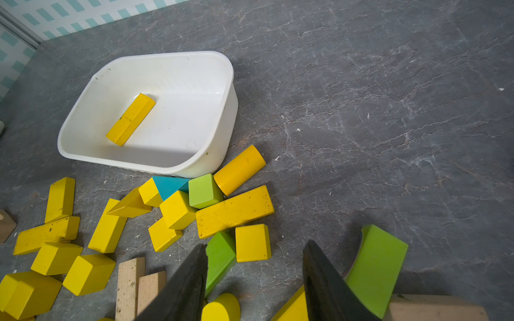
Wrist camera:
In the frame, the green arch relative to the square yellow block located at [252, 242] is on the right.
With the green arch as the reference, the green block located at [220, 256] lies to the left in the picture.
